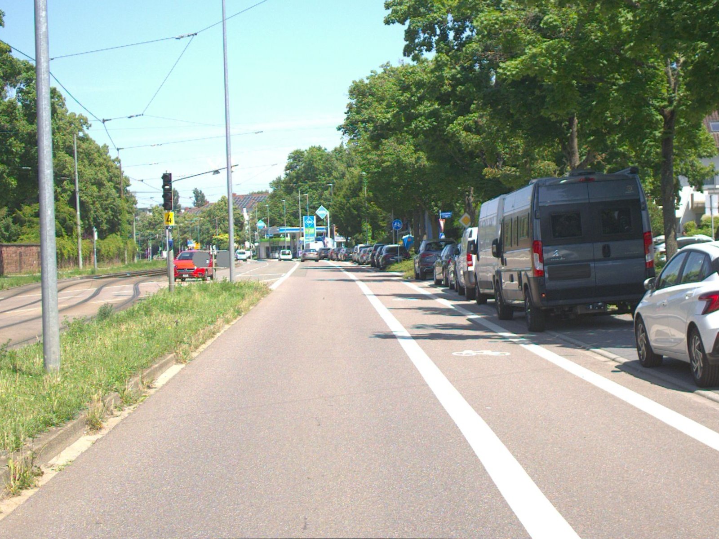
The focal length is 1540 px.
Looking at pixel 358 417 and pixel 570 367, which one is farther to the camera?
pixel 570 367

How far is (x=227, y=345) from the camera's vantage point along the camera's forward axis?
77.0 ft

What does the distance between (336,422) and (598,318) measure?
13618 millimetres

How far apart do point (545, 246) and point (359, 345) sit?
13.4ft

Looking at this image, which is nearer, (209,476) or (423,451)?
(209,476)

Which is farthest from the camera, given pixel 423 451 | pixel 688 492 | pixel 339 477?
pixel 423 451

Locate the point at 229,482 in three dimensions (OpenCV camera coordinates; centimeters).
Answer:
(-86, 140, 1016)

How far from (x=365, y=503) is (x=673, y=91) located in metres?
24.6

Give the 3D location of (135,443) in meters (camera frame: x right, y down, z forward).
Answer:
(-1.75, 1.35, 12.01)

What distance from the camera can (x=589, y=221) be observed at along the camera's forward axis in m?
25.6

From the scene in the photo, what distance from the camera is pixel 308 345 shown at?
2317 centimetres

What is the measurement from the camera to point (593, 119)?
127 ft

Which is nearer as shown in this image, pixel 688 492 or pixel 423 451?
pixel 688 492

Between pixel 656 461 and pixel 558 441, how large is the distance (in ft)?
4.01

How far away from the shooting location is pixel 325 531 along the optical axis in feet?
27.5

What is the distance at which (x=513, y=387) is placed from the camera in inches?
653

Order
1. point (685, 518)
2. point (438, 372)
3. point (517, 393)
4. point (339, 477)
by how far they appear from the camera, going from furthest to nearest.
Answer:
point (438, 372) > point (517, 393) > point (339, 477) > point (685, 518)

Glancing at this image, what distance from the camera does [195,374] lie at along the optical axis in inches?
716

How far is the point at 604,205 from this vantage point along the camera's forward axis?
25466 mm

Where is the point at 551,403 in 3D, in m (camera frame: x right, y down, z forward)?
(1.85, 1.29, 14.90)

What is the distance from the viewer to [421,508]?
9064 mm

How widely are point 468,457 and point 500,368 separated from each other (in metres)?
8.07

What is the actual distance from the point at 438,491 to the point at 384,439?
8.13 feet
